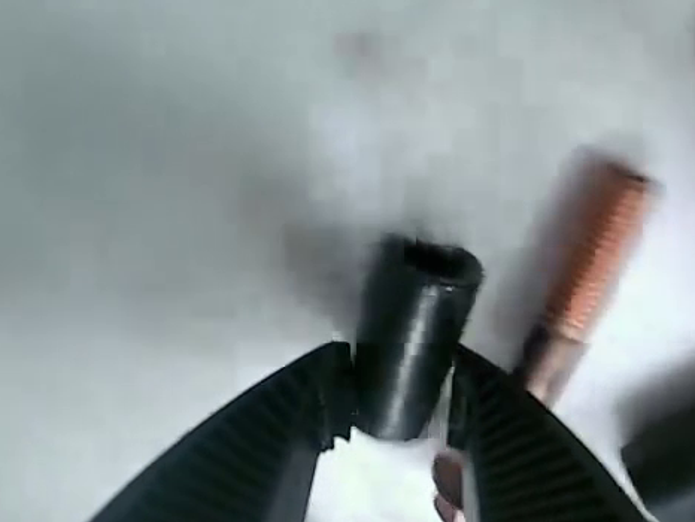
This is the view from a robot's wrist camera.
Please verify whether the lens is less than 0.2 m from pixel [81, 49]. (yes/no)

Yes

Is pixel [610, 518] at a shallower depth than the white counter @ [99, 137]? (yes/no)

Yes

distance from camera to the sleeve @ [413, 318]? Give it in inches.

4.3 in or so.

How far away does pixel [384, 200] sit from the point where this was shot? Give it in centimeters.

It's roughly 11.3 cm from the lens.

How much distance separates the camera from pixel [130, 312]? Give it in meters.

Estimated at 0.128 m.

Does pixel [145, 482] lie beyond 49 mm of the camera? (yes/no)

Yes

